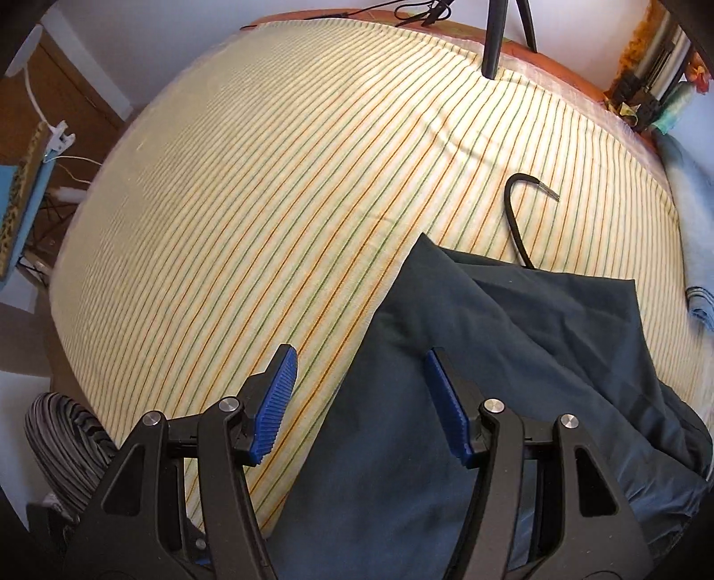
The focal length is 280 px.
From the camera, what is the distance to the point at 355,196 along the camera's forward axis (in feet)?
0.56

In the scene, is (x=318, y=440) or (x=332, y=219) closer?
(x=318, y=440)

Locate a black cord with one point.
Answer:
(511, 214)

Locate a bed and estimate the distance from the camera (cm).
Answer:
(267,188), 18.0 cm

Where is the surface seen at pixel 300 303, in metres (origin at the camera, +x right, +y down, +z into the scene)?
(-0.032, 0.012, 0.156)

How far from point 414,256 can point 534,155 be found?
14.2 cm

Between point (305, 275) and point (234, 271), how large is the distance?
4.9cm

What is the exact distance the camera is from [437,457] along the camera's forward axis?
11.7cm

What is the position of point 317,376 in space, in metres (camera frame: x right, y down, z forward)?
(-0.022, 0.052, 0.145)

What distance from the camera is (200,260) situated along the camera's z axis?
0.562ft

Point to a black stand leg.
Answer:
[496, 35]

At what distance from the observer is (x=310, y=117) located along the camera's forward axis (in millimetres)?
194

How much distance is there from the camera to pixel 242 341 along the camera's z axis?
154mm

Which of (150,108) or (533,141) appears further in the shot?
(150,108)

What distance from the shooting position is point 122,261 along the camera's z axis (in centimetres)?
18.4

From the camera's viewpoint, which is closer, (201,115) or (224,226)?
(224,226)

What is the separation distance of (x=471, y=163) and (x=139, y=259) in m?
0.27

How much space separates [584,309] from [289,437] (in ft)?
0.62

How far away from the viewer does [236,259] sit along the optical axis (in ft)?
0.55

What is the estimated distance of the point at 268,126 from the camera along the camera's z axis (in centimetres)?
19.7
